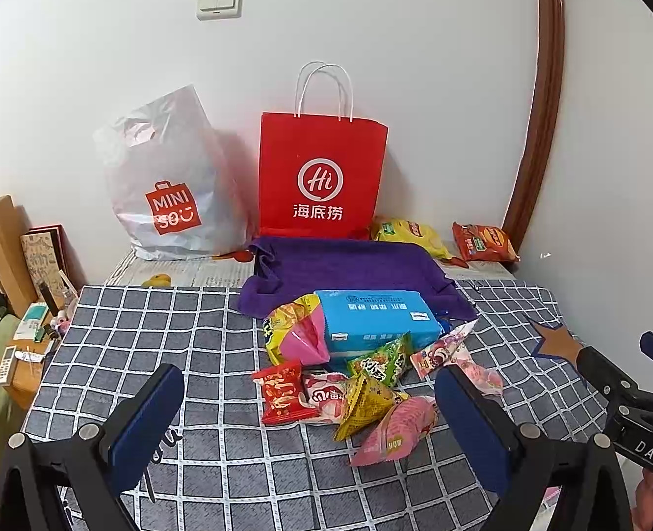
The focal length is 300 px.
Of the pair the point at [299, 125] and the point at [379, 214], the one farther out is the point at [379, 214].
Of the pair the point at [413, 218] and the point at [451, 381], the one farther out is the point at [413, 218].
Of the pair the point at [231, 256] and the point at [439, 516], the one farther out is the point at [231, 256].
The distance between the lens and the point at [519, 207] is 0.720 meters.
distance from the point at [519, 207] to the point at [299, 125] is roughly 0.639 meters
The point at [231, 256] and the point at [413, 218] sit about 0.449 meters from each other.
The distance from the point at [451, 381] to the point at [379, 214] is 0.652 meters.
